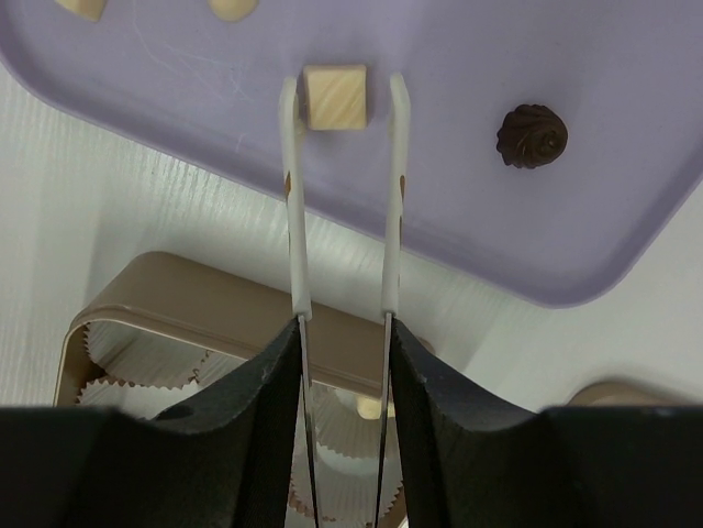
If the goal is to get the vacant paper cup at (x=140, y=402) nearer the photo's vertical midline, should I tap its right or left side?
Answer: left
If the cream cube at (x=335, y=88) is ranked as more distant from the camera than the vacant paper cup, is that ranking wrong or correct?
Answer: wrong
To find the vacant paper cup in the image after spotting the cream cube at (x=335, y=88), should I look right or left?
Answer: left
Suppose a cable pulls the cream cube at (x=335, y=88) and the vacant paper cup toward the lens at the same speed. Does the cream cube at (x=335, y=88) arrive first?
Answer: yes
